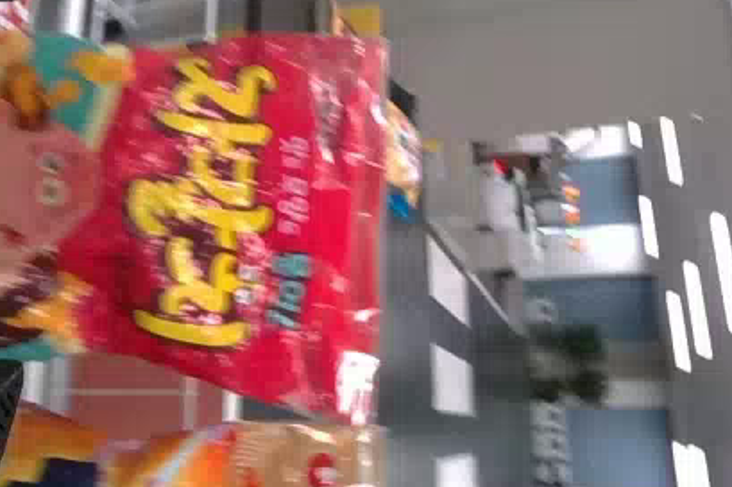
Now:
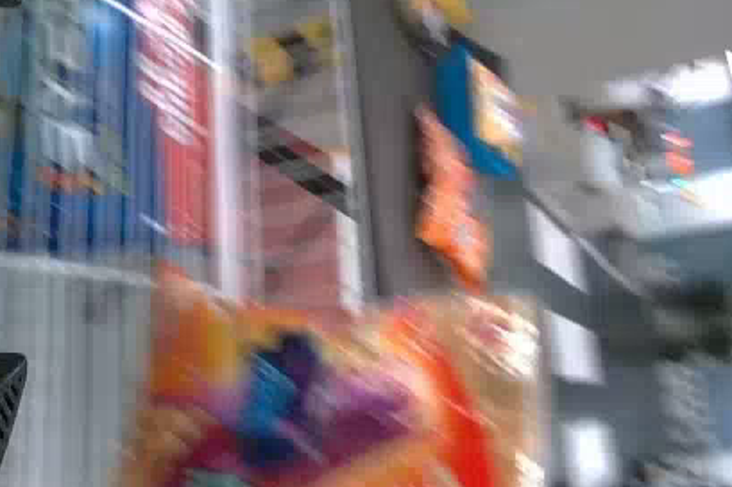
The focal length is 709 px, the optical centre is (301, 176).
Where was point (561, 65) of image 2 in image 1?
[470, 108]
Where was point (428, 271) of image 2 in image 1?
hidden
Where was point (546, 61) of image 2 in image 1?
[456, 103]
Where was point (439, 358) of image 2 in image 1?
out of view
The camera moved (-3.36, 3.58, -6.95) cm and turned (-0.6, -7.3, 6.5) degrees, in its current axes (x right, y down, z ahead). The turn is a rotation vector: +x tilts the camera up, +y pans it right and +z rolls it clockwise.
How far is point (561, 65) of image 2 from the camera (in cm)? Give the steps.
Match in image 1: (470, 108)
Lens distortion: small
Without the rotation = (470, 108) rotated by (0.6, 7.3, -6.5) degrees = (559, 73)
Shift in y = 73 − 65 = 8 px, too small to triangulate
Estimated depth ≈ 210.0 cm
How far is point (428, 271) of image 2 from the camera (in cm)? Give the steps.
Match in image 1: hidden, so can't triangulate
Estimated depth ≈ 129.7 cm
